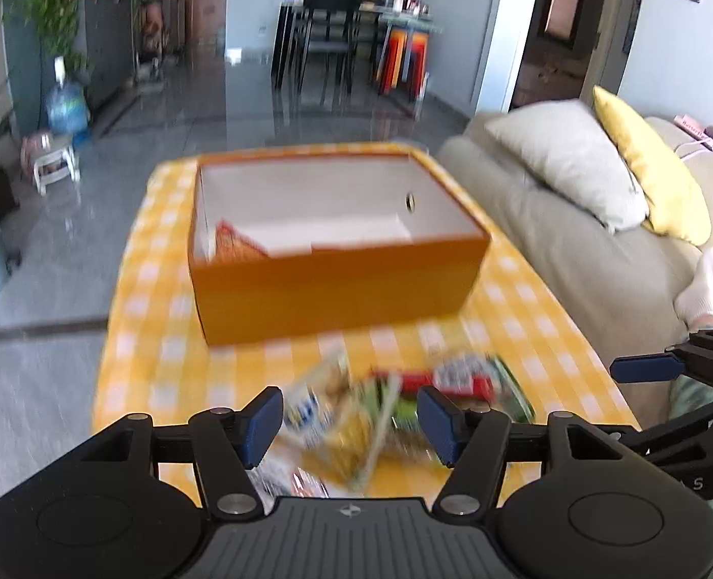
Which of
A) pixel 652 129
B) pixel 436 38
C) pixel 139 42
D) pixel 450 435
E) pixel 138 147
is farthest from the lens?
pixel 139 42

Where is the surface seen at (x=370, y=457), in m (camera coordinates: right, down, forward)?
(0.011, 0.130, 0.274)

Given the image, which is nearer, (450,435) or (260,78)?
(450,435)

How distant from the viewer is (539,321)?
0.46 metres

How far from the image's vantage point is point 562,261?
0.66m

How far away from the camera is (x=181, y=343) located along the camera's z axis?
370 mm

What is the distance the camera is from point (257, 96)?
2.48m

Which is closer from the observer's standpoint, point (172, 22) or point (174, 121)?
point (174, 121)

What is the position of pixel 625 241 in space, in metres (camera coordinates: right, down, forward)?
(0.577, -0.109, 0.663)

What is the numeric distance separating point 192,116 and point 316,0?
1.25 m

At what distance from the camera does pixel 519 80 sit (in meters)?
2.79

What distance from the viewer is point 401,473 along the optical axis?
0.30 metres

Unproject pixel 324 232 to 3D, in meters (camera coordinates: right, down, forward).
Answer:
(-0.045, -0.080, 0.531)

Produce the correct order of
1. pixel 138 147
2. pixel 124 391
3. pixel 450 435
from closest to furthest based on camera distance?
pixel 450 435
pixel 124 391
pixel 138 147

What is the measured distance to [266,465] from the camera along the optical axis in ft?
0.93

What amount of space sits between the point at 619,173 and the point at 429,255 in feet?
2.27

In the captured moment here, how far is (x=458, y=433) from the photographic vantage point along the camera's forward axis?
0.10 metres

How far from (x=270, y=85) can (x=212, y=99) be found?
568 mm

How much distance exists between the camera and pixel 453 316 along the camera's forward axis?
17.61 inches

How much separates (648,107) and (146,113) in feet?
9.57

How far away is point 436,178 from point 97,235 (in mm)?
1212

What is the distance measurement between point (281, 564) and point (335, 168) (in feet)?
1.63

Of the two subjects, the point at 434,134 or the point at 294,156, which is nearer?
the point at 294,156
